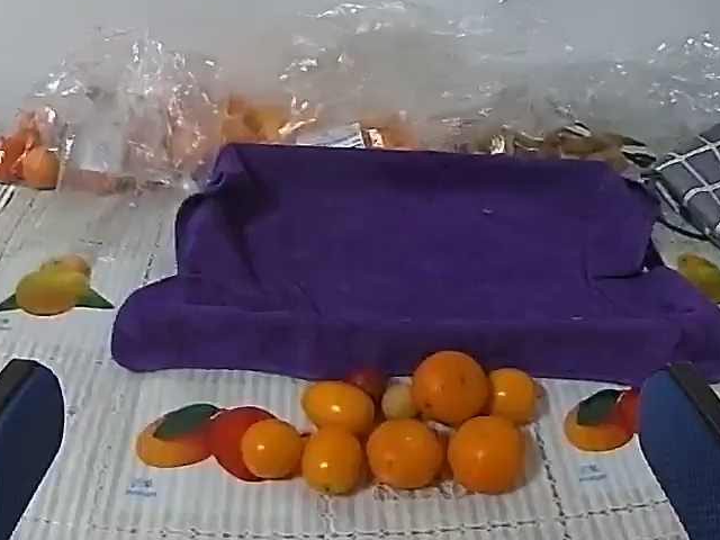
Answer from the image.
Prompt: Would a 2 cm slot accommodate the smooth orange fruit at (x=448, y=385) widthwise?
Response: Nope

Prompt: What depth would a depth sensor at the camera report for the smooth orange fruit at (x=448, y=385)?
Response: I'd say 35.2 cm.

